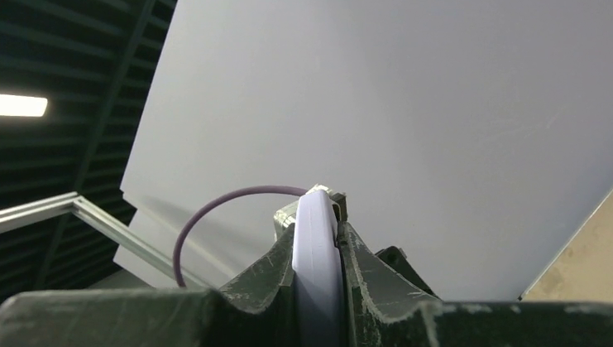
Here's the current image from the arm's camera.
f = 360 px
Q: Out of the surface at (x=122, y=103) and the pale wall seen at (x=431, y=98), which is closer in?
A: The pale wall seen at (x=431, y=98) is closer.
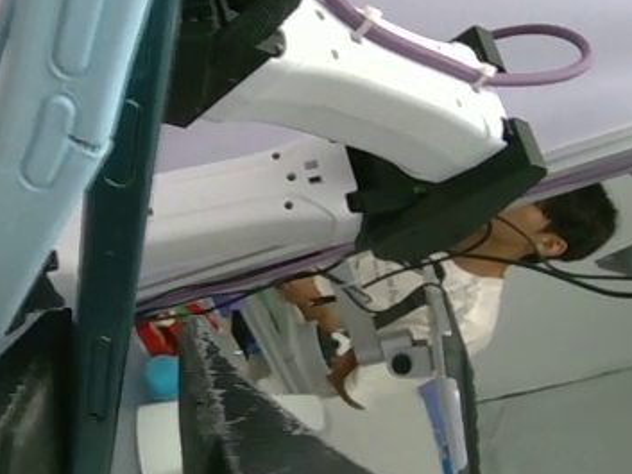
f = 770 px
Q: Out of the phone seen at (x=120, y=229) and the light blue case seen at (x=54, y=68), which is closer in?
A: The light blue case is closer.
